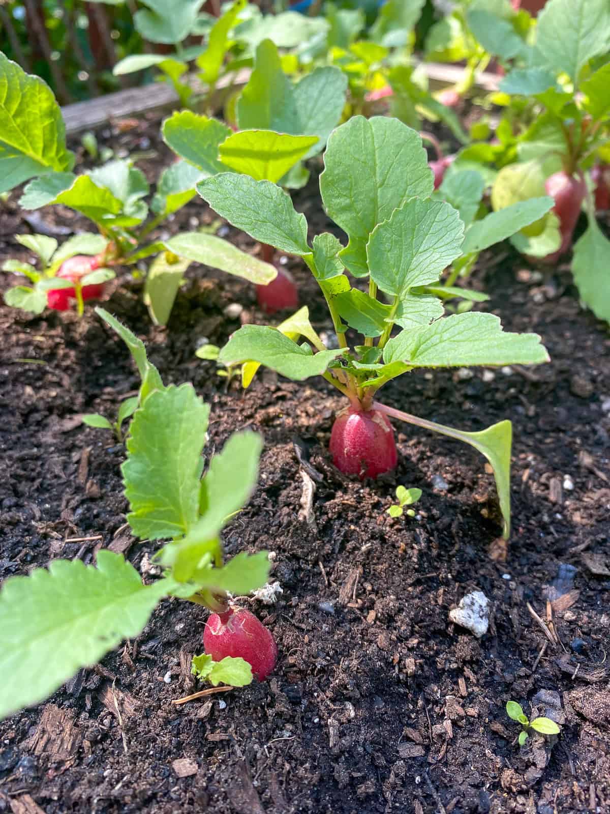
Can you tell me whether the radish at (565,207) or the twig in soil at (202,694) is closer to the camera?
The twig in soil, by the look of it.

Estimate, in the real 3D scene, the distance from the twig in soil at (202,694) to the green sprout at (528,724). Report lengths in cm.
I get 10.5 centimetres.

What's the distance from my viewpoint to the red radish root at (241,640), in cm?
Close to 30.2 centimetres.

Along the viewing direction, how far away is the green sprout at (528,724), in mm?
Around 311 millimetres.

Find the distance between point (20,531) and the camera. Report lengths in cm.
35.2 centimetres, roughly.

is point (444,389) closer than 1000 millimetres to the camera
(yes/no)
yes

